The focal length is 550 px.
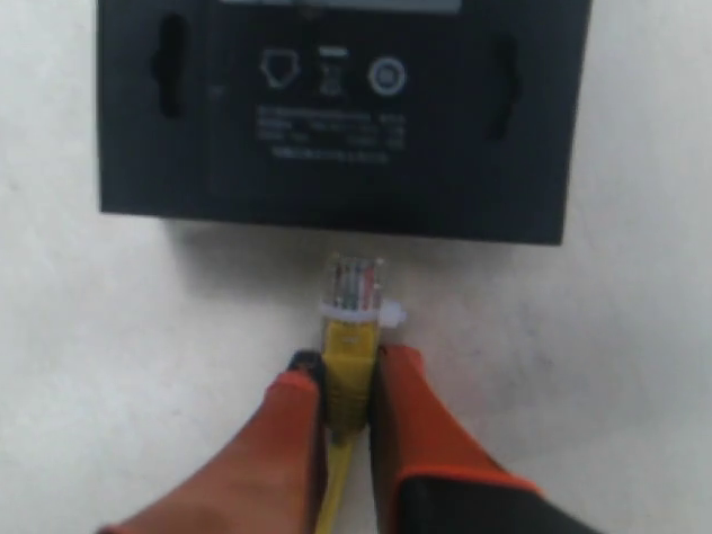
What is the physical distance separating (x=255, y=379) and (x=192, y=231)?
1.46 inches

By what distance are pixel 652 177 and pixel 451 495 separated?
85 mm

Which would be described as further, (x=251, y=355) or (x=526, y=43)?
(x=251, y=355)

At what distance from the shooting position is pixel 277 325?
128 mm

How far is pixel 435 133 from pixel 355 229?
0.021 m

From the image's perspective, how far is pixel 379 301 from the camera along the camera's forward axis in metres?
0.108

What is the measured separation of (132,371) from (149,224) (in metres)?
0.035

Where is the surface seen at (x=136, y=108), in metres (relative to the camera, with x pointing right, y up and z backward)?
(-0.036, 0.026, -0.092)

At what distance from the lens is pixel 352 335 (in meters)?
0.107

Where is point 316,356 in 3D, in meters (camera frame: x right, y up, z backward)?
(-0.008, -0.018, -0.113)

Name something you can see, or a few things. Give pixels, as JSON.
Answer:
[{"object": "yellow ethernet cable", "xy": [346, 401]}]

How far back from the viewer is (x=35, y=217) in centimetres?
12.5

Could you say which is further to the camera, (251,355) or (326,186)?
(251,355)

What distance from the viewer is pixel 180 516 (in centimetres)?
6.3

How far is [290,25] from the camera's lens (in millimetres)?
87

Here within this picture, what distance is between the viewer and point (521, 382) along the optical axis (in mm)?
130

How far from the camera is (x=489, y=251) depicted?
122mm
